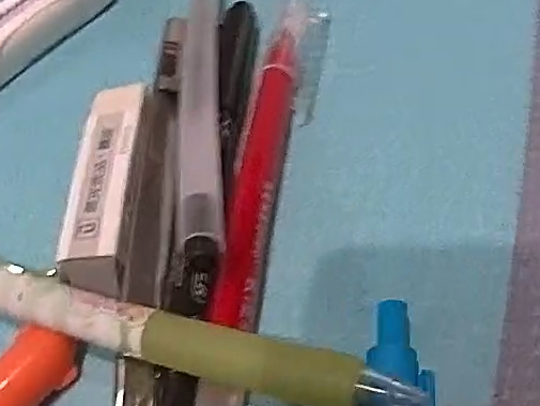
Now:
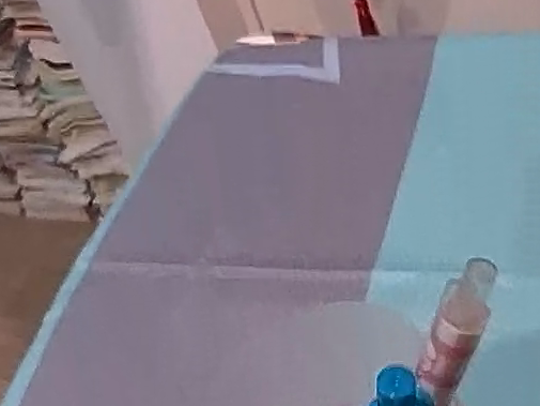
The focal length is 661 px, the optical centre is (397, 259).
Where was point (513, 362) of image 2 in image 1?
out of view
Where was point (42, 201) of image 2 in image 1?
out of view
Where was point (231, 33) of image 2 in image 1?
out of view
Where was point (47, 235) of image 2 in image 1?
out of view
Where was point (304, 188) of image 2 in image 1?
out of view
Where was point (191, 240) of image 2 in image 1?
out of view
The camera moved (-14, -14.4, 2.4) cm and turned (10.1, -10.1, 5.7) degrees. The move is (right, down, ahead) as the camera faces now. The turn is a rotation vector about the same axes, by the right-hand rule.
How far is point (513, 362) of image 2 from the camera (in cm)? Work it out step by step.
In image 1: out of view, so can't triangulate
Estimated depth ~ 25.7 cm
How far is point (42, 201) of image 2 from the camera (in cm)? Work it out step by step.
In image 1: out of view, so can't triangulate
Estimated depth ~ 120.5 cm
